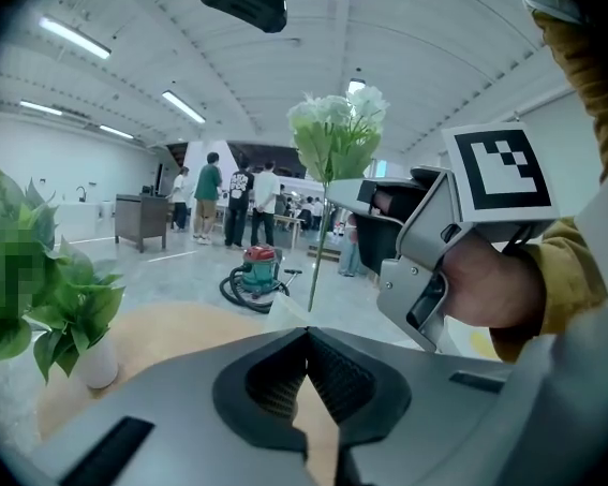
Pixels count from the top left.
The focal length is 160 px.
Is the surface at (440, 160) farther from the camera than the surface at (181, 231)?
a. Yes
b. No
b.
Is the surface at (304, 100) farther from the camera than the surface at (281, 116)?
a. No
b. Yes
a.
Is the surface at (238, 265) farther from the camera than the surface at (418, 134)?
a. No
b. Yes
a.
From the camera's point of view, is the surface at (246, 164) more than 6.5 metres away?
a. No
b. Yes
a.
In three-dimensional space, how far apart are the surface at (238, 265) and the surface at (246, 164)?
a. 0.8 metres
b. 3.6 metres
c. 1.7 metres
d. 0.4 metres
c.
What distance separates the surface at (281, 116) from the surface at (304, 100)?
a. 0.8 metres
b. 1.4 metres
a.
